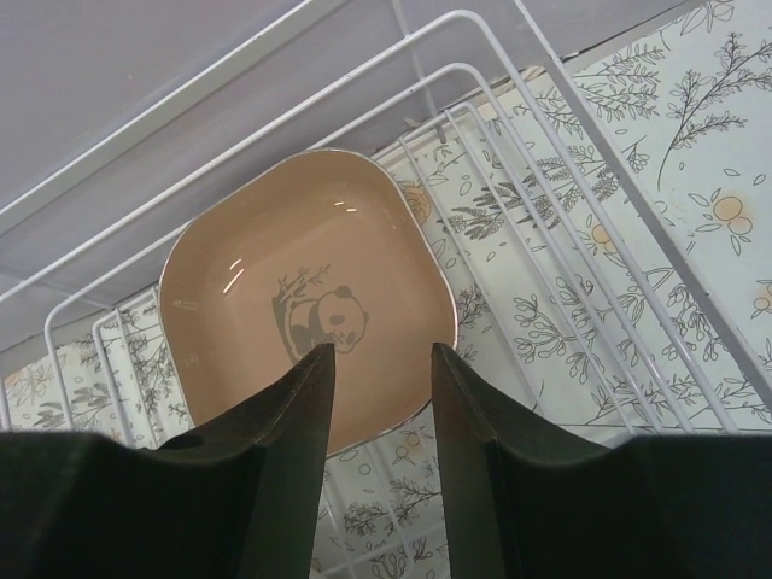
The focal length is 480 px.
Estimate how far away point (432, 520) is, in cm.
24.4
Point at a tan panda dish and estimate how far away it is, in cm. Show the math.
Position in the image: (302, 284)
Edges: (179, 376), (429, 248)
Size in pixels = √((429 - 179)² + (376 - 248)²) = 281 px
Actual size ≈ 14.2 cm
Distance from the camera = focal length × actual size / size in pixels = 480 × 14.2 / 281 = 24.3 cm
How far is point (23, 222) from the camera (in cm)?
22.0
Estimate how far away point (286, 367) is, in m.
0.260
